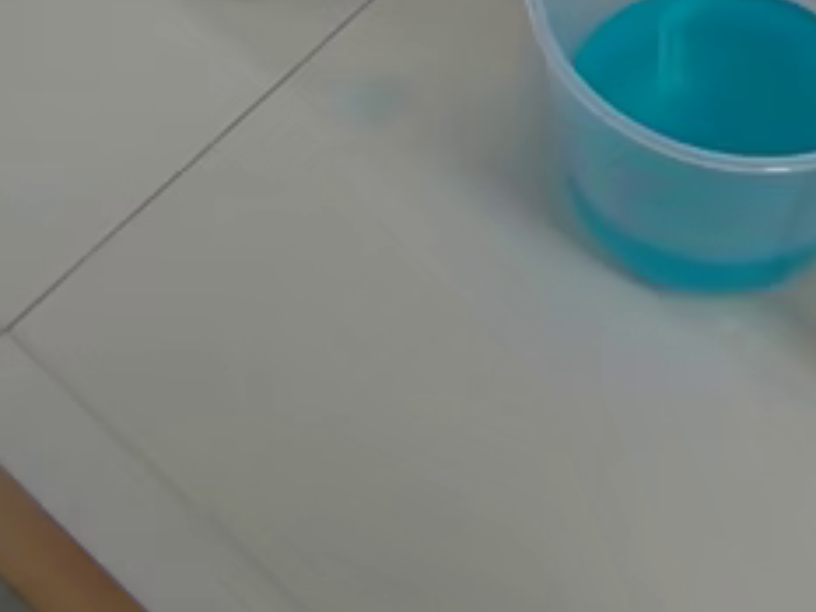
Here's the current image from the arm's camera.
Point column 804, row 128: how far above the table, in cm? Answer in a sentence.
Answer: It's 1.8 cm up.
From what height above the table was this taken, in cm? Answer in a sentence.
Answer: The camera is at 31.4 cm.
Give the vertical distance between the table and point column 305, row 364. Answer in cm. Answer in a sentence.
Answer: Its height is 0.0 cm.
